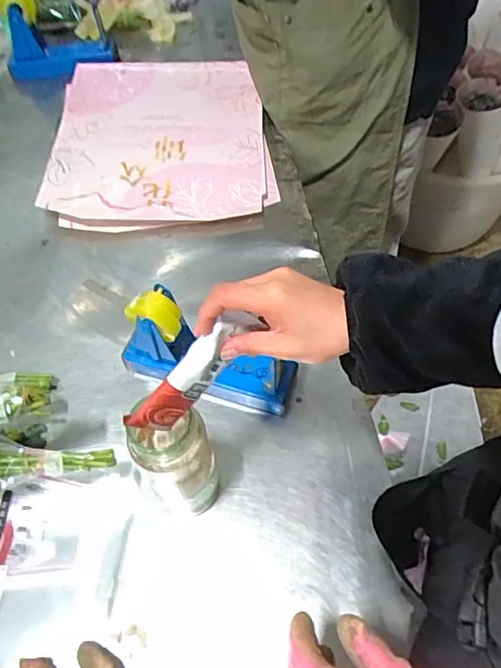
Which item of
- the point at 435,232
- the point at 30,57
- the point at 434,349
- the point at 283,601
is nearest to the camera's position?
the point at 434,349

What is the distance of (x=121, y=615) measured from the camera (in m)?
0.498

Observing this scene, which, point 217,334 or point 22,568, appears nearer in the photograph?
point 217,334

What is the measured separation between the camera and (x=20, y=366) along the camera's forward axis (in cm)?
65.1

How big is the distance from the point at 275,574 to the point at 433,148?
1124 mm

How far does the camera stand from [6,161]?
0.869 m

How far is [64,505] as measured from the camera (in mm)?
555

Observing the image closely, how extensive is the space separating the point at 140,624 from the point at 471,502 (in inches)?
13.58

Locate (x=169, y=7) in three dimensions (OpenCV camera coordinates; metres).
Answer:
(-0.160, -0.646, 1.054)

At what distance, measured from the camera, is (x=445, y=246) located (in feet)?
5.453

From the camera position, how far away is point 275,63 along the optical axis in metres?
0.813

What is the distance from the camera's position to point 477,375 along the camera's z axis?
0.382 meters

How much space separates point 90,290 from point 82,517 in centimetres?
31.9

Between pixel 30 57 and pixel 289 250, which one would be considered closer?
pixel 289 250

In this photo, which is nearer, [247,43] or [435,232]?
[247,43]

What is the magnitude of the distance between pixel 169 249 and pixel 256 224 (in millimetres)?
137

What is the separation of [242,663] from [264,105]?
81.6 cm

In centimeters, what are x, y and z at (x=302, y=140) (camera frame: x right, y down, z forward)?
(8.9, -32.7, 89.5)

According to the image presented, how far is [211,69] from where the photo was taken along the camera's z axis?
3.074ft

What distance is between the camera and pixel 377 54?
0.792 m

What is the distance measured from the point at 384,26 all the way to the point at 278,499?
0.682m

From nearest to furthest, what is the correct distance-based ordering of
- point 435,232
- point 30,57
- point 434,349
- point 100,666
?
point 434,349
point 100,666
point 30,57
point 435,232

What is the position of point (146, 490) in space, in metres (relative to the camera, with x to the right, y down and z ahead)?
(-0.112, 0.168, 0.559)
